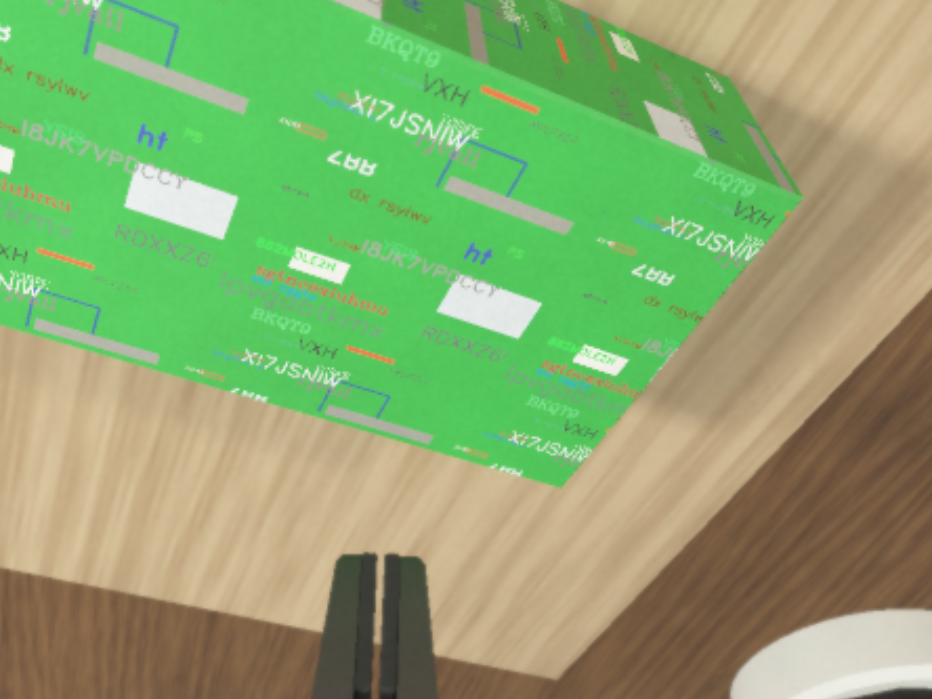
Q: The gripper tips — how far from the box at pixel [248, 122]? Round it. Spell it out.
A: seven centimetres
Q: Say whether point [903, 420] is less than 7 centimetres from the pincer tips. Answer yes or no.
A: no
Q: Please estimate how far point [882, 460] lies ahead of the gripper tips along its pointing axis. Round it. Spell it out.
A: ten centimetres
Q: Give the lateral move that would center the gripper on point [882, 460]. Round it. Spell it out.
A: right thirteen centimetres
